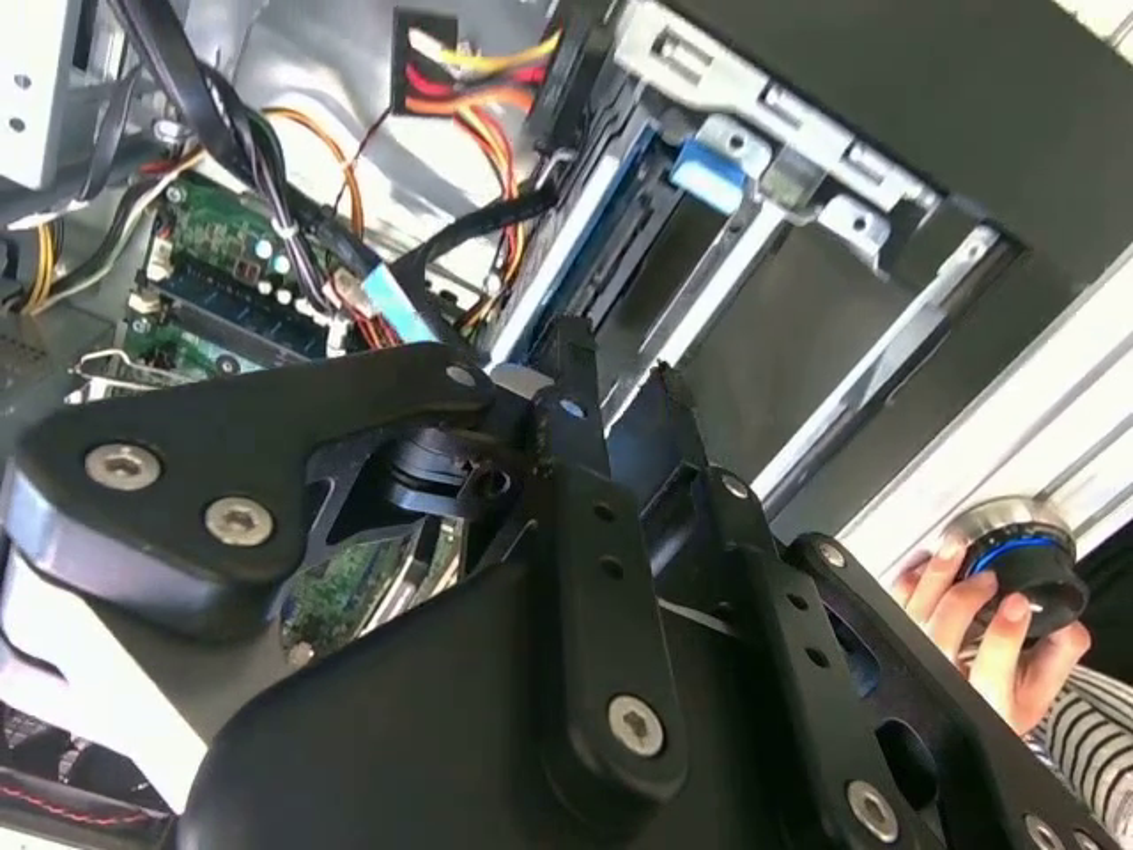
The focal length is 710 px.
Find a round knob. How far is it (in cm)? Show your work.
Position in the image: (1017, 539)
Edges: (998, 499), (1037, 635)
Apparent size = √((1037 − 998)² + (635 − 499)²) = 141 px
Real size ≈ 7.6 cm
Distance from the camera = focal length × real size ÷ apparent size = 710 × 7.6 ÷ 141 = 38.3 cm
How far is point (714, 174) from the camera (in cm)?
15.5
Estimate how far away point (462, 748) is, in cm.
6.1
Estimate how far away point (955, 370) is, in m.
0.166
